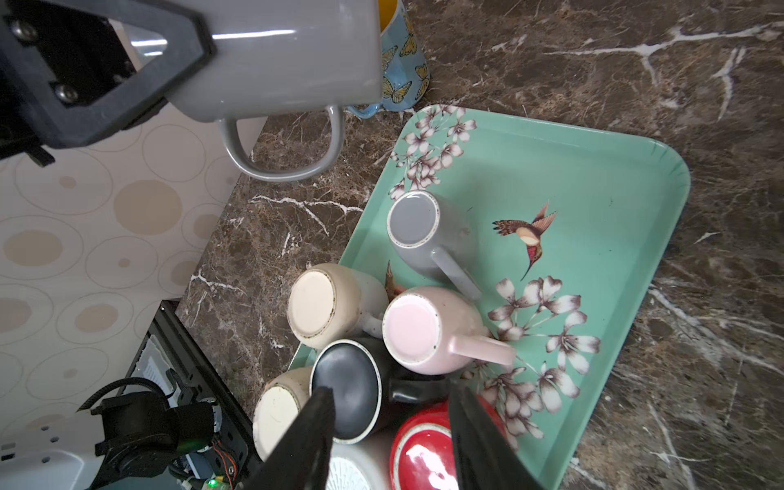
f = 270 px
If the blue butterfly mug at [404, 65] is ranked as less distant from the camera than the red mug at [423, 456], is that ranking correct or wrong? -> wrong
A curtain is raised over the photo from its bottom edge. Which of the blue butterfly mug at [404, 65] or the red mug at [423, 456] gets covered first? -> the red mug
